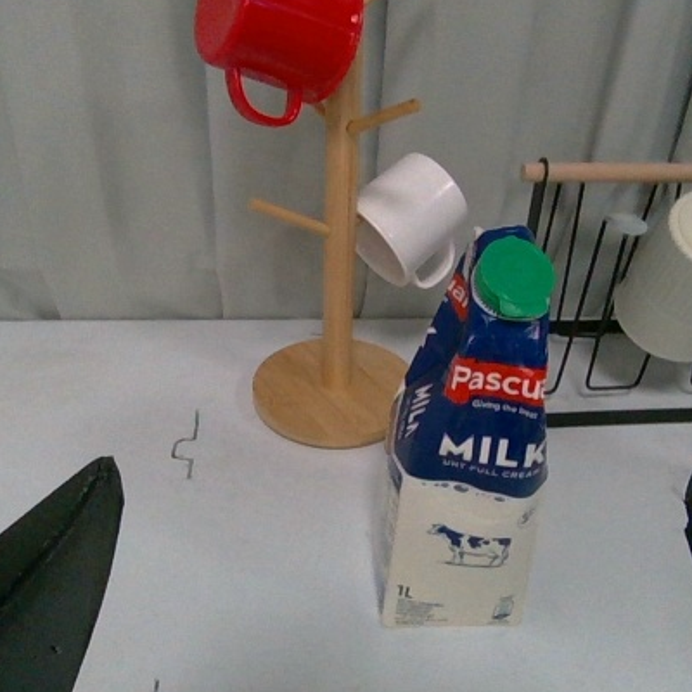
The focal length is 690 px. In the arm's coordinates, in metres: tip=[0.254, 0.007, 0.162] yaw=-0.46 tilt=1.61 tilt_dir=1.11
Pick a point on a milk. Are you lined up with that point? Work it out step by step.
Milk: pixel (467, 448)
Where the gripper would land if lowered vertically: below the image
Error right in the image ≈ 0.052 m
Error up in the image ≈ 0.143 m
Image right, in the arm's axes = (cos(yaw), sin(yaw)) = (cos(-0.46), sin(-0.46)) = (0.896, -0.444)
Image up, in the arm's axes = (-sin(yaw), cos(yaw)) = (0.444, 0.896)
Move = error right × image right + error up × image up = 0.052 × (0.896, -0.444) + 0.143 × (0.444, 0.896) = (0.110, 0.105) m
New position = tip + move = (0.254, 0.007) + (0.110, 0.105) = (0.364, 0.112) m
Length of the move = √(0.110² + 0.105²) = 0.152 m
Lined up (within 0.02 m)? 0.152 ≥ 0.02, so no
